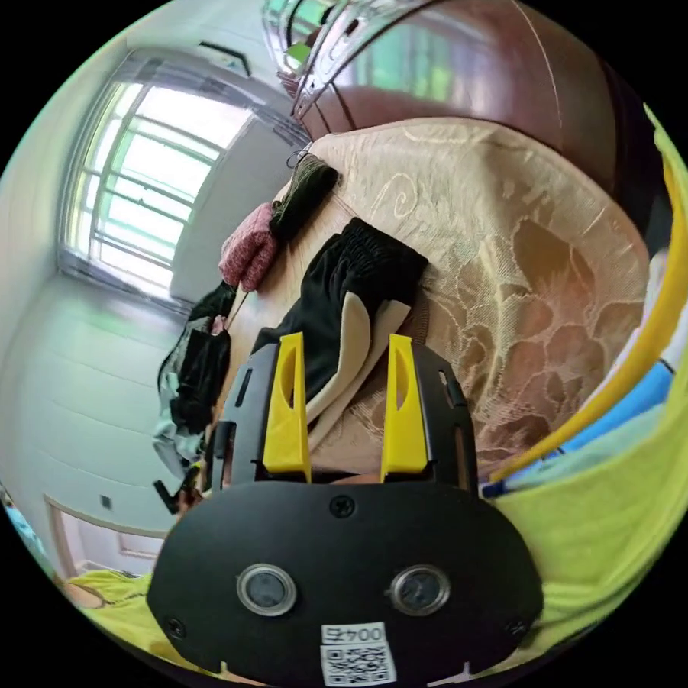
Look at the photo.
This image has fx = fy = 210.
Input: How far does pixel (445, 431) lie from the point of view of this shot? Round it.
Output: ~7 cm.
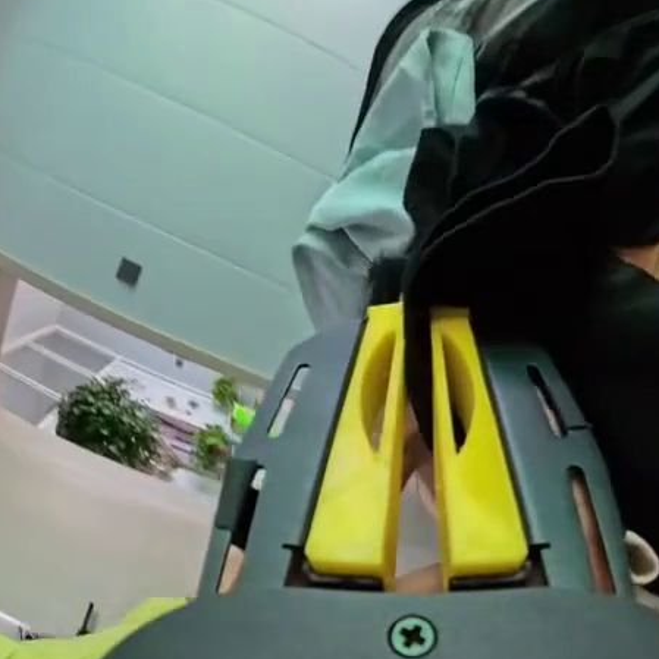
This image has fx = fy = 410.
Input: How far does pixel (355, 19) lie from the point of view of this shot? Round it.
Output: ~204 cm.
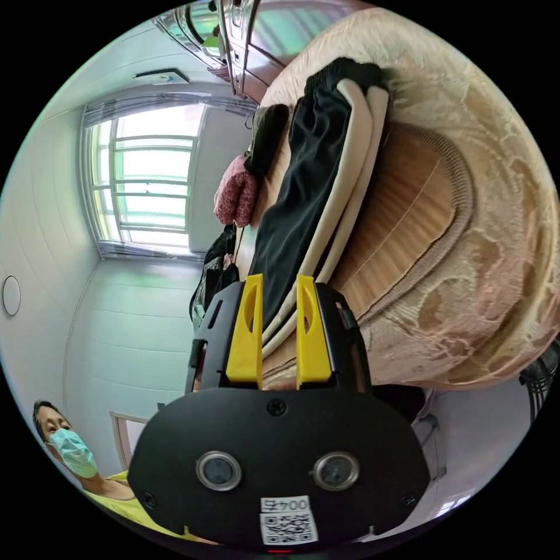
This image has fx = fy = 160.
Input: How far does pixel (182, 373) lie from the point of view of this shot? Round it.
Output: ~214 cm.
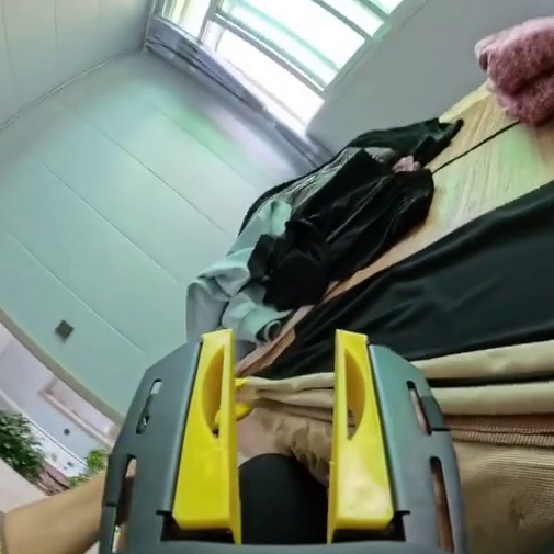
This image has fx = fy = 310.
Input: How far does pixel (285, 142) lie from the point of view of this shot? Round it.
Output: ~344 cm.
